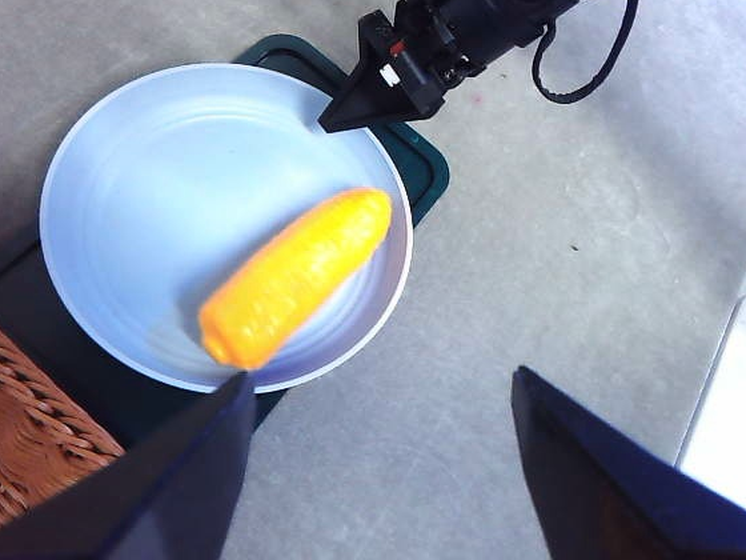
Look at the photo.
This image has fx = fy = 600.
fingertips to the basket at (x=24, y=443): 21.5 cm
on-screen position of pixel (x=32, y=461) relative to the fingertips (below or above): below
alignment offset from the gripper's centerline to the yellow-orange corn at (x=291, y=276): 5.2 cm to the left / 6.1 cm down
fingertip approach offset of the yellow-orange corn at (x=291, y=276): 19.3 cm
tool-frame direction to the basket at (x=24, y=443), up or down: down
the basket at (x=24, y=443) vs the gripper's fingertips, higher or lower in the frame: lower
